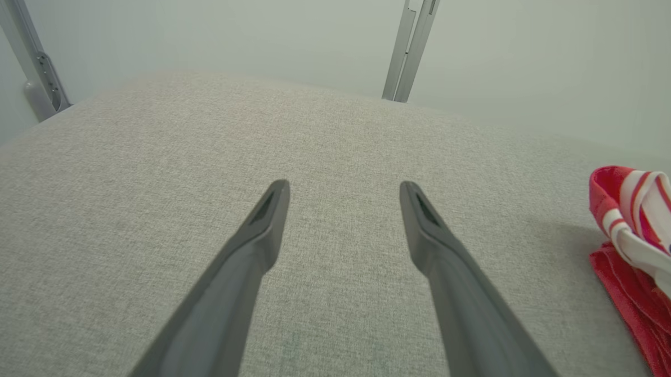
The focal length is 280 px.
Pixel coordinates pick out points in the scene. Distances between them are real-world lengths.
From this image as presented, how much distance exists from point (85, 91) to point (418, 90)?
1035 millimetres

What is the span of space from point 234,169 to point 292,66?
0.582 metres

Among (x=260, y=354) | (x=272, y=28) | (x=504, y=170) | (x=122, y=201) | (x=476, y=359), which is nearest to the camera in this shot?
(x=476, y=359)

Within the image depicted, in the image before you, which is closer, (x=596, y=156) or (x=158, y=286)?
(x=158, y=286)

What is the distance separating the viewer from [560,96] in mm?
725

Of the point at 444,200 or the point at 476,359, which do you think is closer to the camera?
the point at 476,359

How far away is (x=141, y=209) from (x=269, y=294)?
124 millimetres

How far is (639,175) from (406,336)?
0.670 feet

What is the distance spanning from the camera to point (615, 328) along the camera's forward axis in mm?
188

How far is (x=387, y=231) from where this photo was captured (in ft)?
0.733

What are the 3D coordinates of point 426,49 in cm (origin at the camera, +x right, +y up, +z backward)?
(23.6, 36.0, -68.4)

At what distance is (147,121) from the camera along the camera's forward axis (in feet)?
0.985

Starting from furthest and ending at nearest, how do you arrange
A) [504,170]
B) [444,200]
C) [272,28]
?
1. [272,28]
2. [504,170]
3. [444,200]

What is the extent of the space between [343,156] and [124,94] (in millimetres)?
316

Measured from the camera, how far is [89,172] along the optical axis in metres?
0.233

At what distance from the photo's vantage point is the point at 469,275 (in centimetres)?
7.1

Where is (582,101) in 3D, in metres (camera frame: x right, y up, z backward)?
(0.696, 0.244, -0.729)

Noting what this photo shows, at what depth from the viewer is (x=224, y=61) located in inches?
29.34

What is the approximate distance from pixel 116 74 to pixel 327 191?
0.915m

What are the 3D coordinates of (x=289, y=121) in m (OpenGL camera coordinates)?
(-0.055, 0.083, -0.330)

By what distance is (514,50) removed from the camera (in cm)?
66.1

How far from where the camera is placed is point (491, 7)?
1.986 feet

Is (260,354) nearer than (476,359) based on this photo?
No
